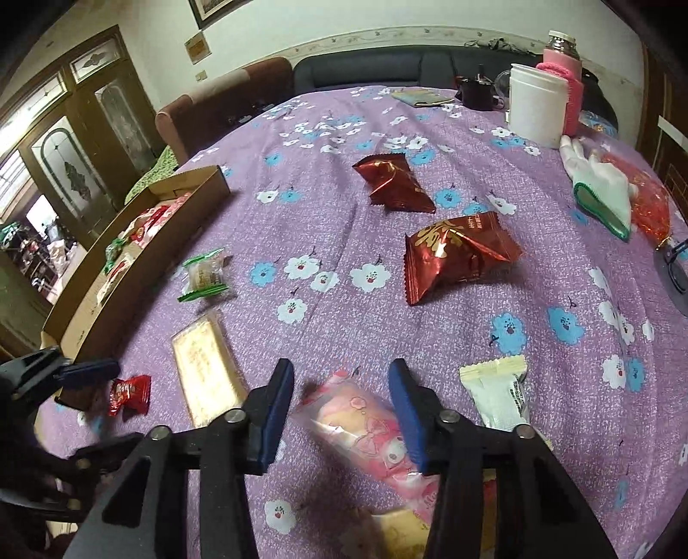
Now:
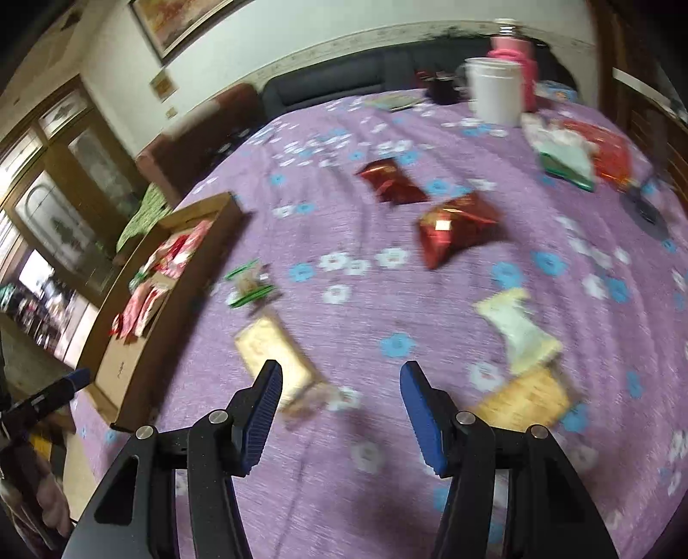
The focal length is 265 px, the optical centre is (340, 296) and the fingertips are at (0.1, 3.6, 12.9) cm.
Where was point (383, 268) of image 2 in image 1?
[356, 289]
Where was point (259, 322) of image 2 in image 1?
[200, 326]
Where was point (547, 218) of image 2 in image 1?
[574, 266]
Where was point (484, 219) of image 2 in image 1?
[495, 253]
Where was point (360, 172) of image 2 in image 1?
[361, 164]
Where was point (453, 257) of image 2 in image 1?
[446, 293]
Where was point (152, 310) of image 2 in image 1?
[113, 283]
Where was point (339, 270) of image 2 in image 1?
[304, 281]
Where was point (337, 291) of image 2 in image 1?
[295, 307]
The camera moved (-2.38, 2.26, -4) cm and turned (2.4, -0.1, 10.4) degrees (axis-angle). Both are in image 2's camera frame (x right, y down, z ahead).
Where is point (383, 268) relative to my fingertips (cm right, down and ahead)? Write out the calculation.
In image 1: (356, 289)
Lens distortion: small
Without the rotation = (356, 289) rotated by (-2.4, 0.1, -10.4) degrees = (356, 297)
Disparity in y = 297 − 268 = 29 px
Pixels from centre = 297 − 296 = 1 px
Depth = (focal length × move down − pixels from centre × move ahead) ÷ disparity = (265 × 2.26 − 1 × (-4)) ÷ 29 = (598.9 − (-4)) ÷ 29 = 602.9 ÷ 29 = 20.8 cm
Right of the camera ≈ 3.5 cm
Down from the camera ≈ -2.3 cm
Offset = (right, down, depth) − fingertips = (3.5, -2.3, 20.8) − (0.1, 3.6, 12.9) = (3.4, -5.9, 7.9) cm
Would the fingertips close on that exact spot? no
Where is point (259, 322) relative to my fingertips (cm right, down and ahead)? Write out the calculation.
In image 1: (200, 326)
Lens distortion: too large to triangulate
Estimated depth ≈ 19.8 cm
Right of the camera ≈ -6.3 cm
Down from the camera ≈ 2.0 cm
Offset = (right, down, depth) − fingertips = (-6.3, 2.0, 19.8) − (0.1, 3.6, 12.9) = (-6.4, -1.6, 6.9) cm
Would the fingertips close on that exact spot? no
